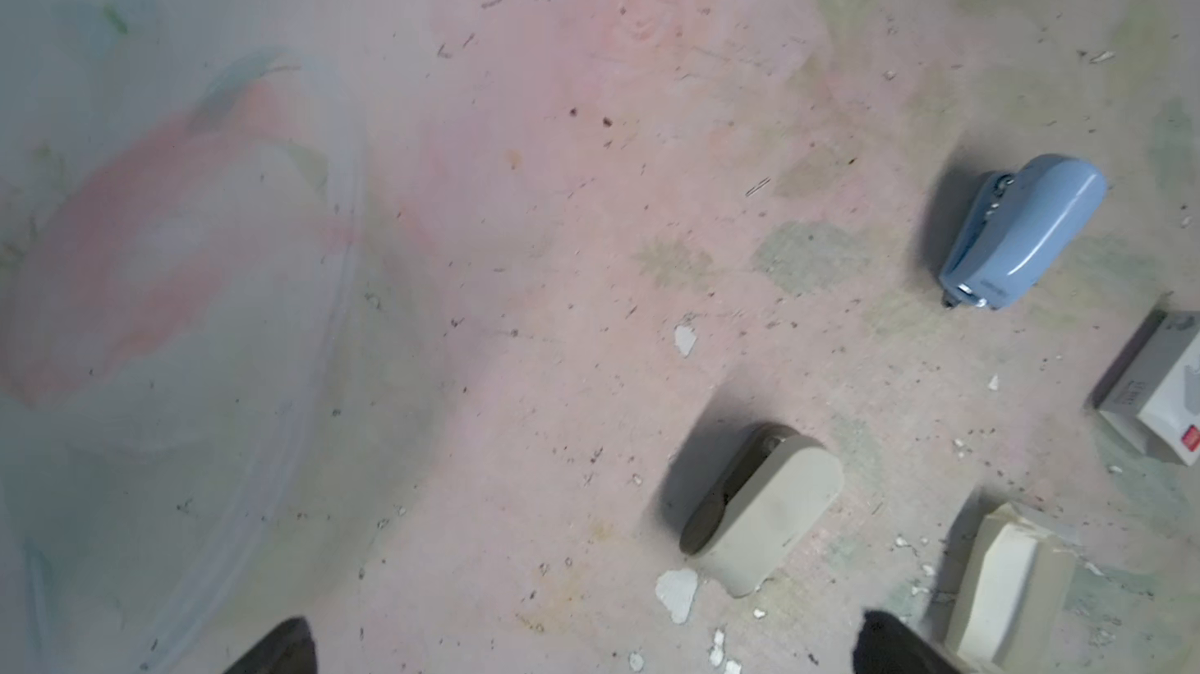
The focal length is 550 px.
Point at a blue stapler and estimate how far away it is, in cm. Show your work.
Position in the image: (1022, 234)
Endpoints: (973, 199), (1054, 260)
Apparent size = √((1054 − 973)² + (260 − 199)²) = 101 px
True size ≈ 4.1 cm
Distance = focal length × true size ÷ apparent size = 550 × 4.1 ÷ 101 = 22.3 cm
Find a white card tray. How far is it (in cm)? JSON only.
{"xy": [1004, 593], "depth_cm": 23.5}
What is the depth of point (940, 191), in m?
0.25
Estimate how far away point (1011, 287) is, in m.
0.22
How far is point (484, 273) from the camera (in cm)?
24.2
